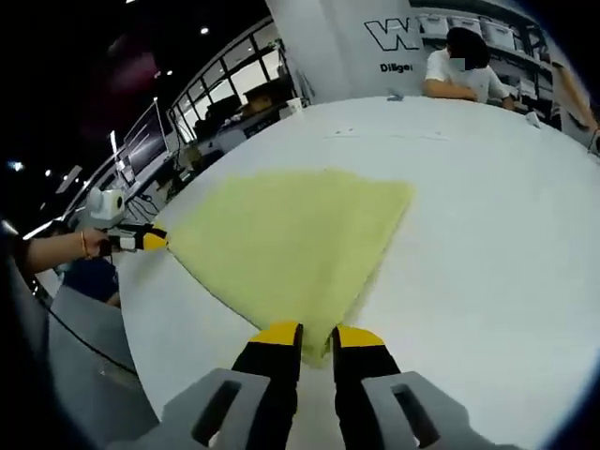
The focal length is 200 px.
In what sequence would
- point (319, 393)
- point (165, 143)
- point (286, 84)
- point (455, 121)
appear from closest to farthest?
point (319, 393)
point (455, 121)
point (165, 143)
point (286, 84)

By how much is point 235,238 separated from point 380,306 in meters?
0.19

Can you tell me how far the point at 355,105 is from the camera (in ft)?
2.25

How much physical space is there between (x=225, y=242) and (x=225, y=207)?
0.334 feet

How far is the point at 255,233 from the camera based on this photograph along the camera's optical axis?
237 mm

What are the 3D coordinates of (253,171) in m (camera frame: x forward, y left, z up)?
(0.412, 0.126, 0.140)

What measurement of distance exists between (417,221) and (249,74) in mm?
4349

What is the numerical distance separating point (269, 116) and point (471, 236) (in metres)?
2.49

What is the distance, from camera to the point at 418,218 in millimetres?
178

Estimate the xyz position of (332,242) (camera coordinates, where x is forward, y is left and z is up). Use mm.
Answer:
(183, -20, -8)

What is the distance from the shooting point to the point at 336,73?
6.023 ft

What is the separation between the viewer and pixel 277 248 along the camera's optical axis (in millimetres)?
202

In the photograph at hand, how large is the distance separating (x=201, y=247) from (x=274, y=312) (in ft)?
0.58

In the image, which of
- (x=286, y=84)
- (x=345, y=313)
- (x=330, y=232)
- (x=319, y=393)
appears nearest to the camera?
(x=319, y=393)

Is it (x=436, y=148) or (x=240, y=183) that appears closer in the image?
(x=436, y=148)

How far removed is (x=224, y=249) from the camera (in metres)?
0.23

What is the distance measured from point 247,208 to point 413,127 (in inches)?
15.72

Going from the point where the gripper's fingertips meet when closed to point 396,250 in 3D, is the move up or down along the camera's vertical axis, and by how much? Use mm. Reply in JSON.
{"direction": "up", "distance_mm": 41}

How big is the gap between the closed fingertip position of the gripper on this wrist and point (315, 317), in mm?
12

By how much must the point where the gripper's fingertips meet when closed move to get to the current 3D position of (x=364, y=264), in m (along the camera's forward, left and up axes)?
(0.030, -0.033, 0.030)

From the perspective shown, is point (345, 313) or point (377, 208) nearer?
point (345, 313)

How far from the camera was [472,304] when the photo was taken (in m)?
0.10

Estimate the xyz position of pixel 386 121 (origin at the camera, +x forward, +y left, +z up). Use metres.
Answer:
(0.427, -0.198, 0.293)

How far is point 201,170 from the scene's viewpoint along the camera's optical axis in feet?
7.54

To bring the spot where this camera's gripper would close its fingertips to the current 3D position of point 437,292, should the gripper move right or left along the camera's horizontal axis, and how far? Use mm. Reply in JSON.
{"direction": "right", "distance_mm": 84}

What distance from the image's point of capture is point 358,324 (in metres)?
0.13

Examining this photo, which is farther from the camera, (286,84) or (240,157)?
(286,84)
